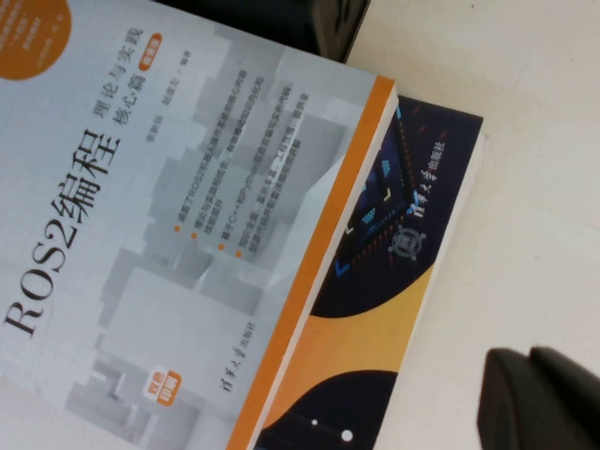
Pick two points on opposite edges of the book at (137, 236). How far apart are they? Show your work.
Physical span: about 18.4 cm
Opposite edges: (79, 416), (208, 22)
Apparent span = sqrt((208 - 79)^2 + (416 - 22)^2) = 415 px
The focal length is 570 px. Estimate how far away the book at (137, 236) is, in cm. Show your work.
Depth = focal length * physical span / apparent span = 570 * 18.4 / 415 = 25.3 cm
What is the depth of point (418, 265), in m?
0.25
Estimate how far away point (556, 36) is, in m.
0.32
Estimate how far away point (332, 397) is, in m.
0.25
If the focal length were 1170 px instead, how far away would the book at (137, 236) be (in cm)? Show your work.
Depth = focal length * physical span / apparent span = 1170 * 18.4 / 415 = 51.9 cm
